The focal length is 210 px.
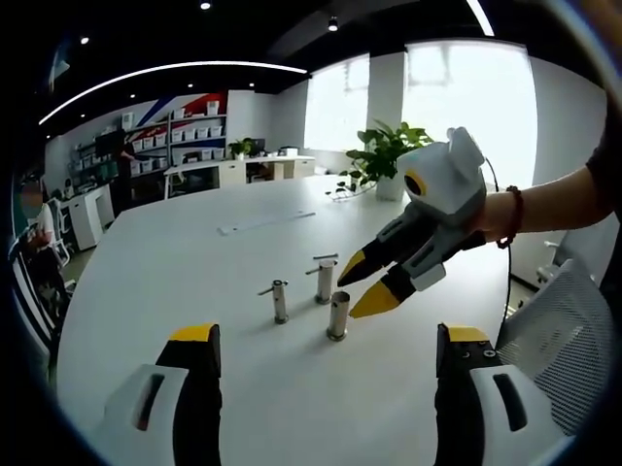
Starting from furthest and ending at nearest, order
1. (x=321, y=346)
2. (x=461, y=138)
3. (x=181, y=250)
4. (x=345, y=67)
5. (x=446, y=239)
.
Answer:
(x=345, y=67)
(x=181, y=250)
(x=321, y=346)
(x=446, y=239)
(x=461, y=138)

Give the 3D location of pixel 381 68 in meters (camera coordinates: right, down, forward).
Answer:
(0.884, -2.566, 2.270)

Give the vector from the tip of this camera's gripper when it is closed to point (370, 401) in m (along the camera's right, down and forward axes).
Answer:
(0.044, 0.106, 0.037)

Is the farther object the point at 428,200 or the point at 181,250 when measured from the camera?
the point at 181,250

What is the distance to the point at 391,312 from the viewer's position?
0.275 metres

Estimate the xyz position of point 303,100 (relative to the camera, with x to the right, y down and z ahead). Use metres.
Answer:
(-0.473, -3.257, 4.141)

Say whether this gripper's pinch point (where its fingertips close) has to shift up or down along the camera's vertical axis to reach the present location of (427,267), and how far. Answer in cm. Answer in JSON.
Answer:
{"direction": "up", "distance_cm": 3.1}

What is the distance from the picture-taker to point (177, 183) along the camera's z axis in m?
3.430

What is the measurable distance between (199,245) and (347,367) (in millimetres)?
407

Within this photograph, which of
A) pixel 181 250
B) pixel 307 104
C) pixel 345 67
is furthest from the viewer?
pixel 307 104

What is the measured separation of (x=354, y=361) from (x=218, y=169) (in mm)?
3032

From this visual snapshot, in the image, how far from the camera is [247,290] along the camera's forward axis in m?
0.302

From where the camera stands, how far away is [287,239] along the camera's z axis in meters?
0.474

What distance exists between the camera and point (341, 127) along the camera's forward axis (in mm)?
3529

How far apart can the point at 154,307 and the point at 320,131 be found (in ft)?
14.667

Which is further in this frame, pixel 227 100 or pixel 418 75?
pixel 227 100

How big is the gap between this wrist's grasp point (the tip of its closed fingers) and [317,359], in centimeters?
11.8

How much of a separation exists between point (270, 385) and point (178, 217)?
2.074 feet

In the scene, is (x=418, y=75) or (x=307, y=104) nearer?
(x=418, y=75)

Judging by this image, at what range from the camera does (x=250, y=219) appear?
574 mm

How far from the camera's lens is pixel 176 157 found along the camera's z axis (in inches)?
150.67

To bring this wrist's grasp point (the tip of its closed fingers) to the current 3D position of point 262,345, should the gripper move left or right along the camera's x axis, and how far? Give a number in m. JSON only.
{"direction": "left", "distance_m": 0.076}

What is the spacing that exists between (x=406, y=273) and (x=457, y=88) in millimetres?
2794

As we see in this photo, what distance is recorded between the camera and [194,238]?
1.468 ft

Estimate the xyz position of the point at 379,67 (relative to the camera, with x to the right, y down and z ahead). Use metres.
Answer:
(0.863, -2.605, 2.287)

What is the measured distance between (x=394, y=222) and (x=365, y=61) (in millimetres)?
3970

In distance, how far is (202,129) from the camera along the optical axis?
401.0 cm
